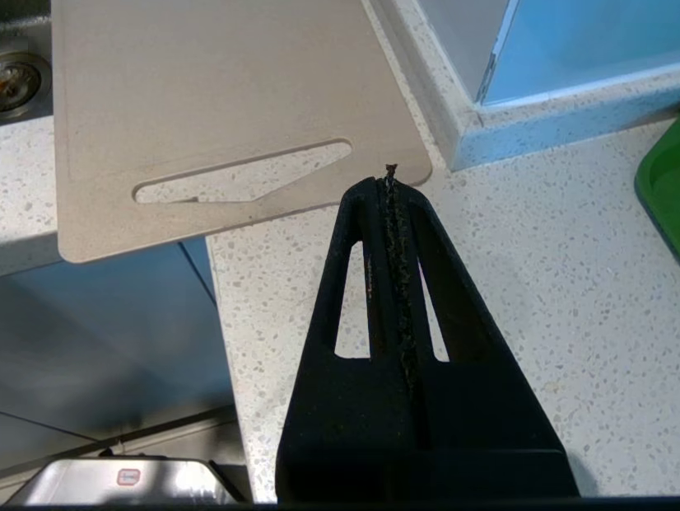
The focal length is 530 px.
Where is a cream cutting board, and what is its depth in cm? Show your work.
Location: (222, 68)
Edge pixels: (54, 90), (394, 78)
Size in the image = √((394 - 54)² + (90 - 78)²) = 340 px
True size ≈ 25.3 cm
Distance = focal length × true size / size in the image = 530 × 25.3 / 340 = 39.4 cm
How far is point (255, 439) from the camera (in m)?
0.279
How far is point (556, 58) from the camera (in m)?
0.299
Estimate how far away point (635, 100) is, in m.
0.337
